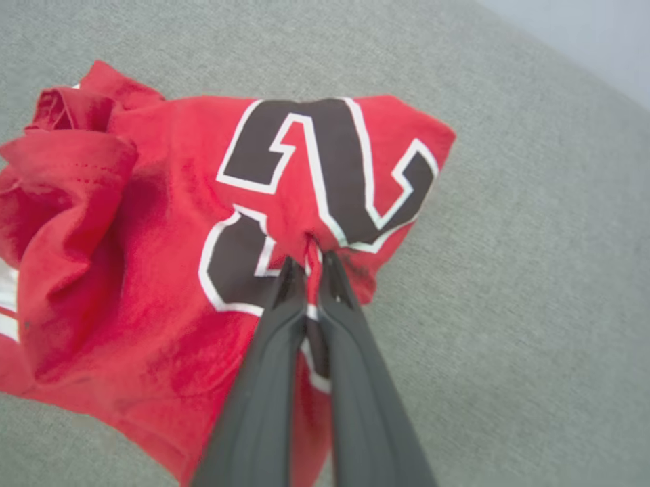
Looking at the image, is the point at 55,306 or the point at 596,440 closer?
the point at 55,306

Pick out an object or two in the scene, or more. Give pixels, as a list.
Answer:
- garment [148, 237]

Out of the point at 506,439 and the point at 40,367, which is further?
the point at 506,439

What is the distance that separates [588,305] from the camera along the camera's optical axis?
8.30 inches

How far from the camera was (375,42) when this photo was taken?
9.29 inches

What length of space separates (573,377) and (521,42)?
25.4 cm

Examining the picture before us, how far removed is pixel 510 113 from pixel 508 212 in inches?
3.05

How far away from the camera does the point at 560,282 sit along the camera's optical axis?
0.211 metres

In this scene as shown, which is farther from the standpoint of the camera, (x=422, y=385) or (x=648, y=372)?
(x=648, y=372)

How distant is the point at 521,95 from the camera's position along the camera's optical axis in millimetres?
247

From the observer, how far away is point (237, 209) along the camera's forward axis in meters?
0.113

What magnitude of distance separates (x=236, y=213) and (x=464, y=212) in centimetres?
15.3

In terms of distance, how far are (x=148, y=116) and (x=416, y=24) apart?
0.211 meters

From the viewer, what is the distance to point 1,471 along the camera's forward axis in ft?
0.515

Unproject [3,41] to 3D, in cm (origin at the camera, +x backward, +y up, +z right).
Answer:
(-19.3, 13.2, -21.0)

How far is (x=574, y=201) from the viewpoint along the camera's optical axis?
228 mm

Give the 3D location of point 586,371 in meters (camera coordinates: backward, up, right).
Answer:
(-0.201, -0.078, 0.158)

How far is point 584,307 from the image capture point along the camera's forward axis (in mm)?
210
